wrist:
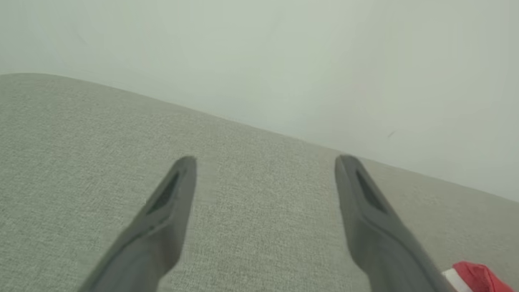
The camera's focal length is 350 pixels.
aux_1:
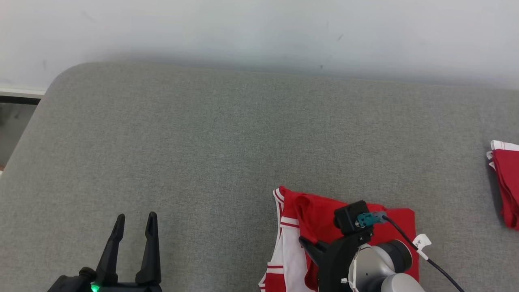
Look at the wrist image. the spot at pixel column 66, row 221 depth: 24.7 cm
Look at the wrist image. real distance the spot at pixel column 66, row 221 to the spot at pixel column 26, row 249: 3.2 cm
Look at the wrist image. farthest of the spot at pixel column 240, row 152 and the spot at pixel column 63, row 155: the spot at pixel column 240, row 152
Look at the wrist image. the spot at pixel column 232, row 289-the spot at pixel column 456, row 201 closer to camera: the spot at pixel column 232, row 289
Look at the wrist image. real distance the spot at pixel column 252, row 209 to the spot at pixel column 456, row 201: 30.8 cm
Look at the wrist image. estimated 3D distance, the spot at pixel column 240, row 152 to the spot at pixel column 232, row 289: 19.3 cm
